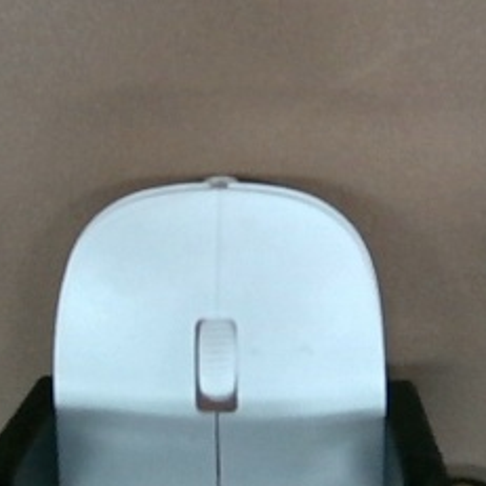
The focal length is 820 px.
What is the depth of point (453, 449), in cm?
15.7
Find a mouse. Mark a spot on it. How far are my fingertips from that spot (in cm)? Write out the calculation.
Where the fingertips would meet: at (224, 447), depth: about 16.4 cm
Mouse: at (219, 339), depth: about 13.7 cm
Ahead = object depth - fingertip depth = 13.7 - 16.4 = -2.7 cm
Right of the fingertips: about 0.1 cm
Down from the fingertips: about -2.9 cm
Total distance = sqrt(ahead^2 + right^2 + down^2) = sqrt((-2.7)^2 + 0.1^2 + (-2.9)^2) = 4.0 cm
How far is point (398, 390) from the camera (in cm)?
15.4
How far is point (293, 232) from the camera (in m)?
0.137
